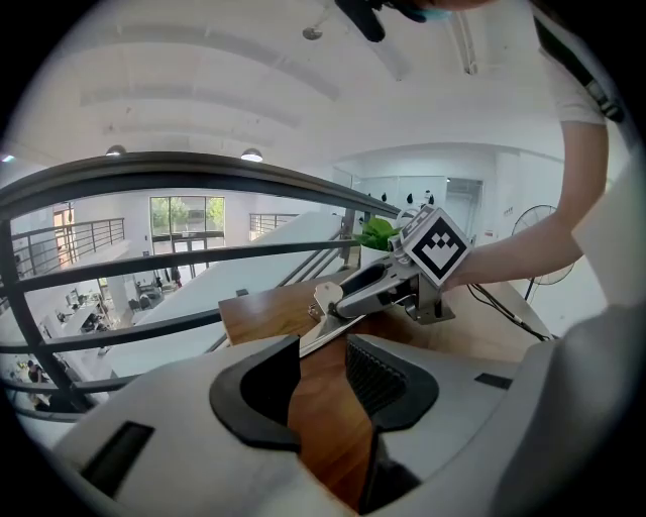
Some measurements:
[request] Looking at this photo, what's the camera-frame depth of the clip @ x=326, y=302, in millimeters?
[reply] 230 mm
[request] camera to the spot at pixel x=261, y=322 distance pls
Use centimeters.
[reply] 21 cm
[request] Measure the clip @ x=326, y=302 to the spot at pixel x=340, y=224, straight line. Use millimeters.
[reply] 3069 mm
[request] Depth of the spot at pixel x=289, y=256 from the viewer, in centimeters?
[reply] 233 cm
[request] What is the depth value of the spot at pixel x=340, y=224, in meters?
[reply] 3.17 m
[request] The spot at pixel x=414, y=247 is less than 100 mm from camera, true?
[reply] no
